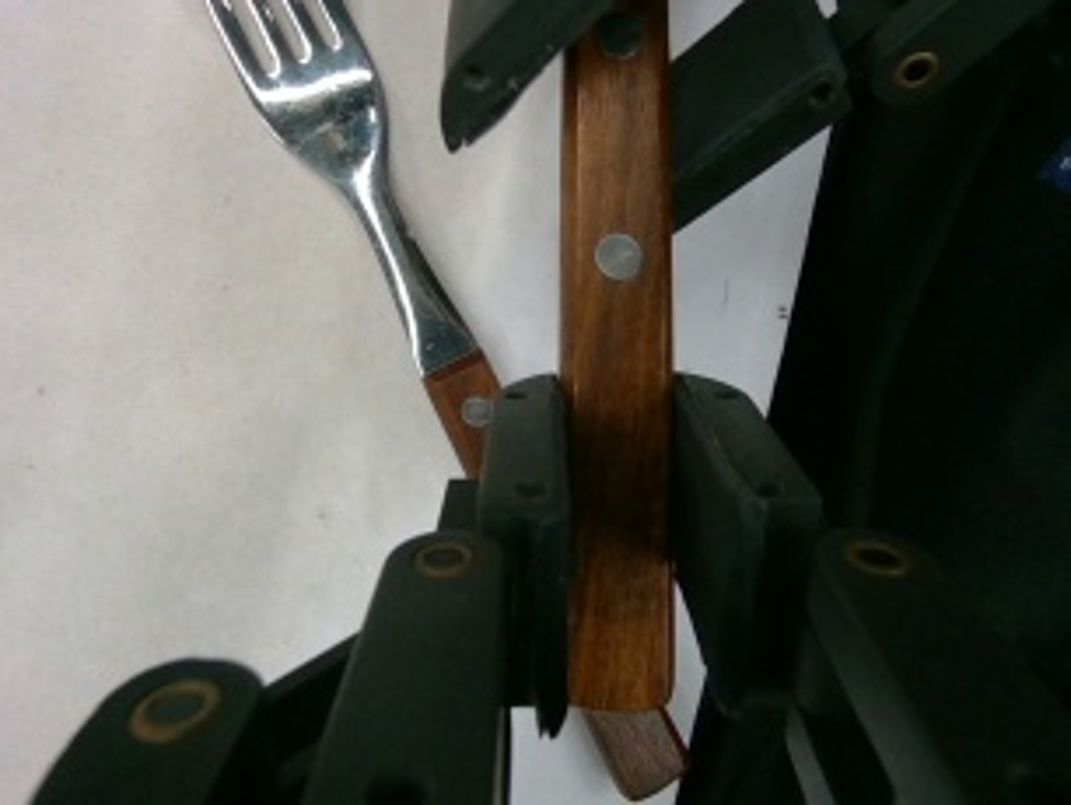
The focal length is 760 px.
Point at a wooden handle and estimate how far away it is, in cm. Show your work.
Pixel: (617, 134)
Endpoints: (561, 339), (670, 339)
Size in the image = 670 - 561 = 109 px
Real size ~ 1.2 cm
Depth = focal length * real size / size in the image = 760 * 1.2 / 109 = 8.4 cm
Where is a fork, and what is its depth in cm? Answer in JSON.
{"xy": [313, 85], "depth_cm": 14.8}
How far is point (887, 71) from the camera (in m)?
0.096
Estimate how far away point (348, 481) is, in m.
0.153
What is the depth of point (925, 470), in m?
0.222
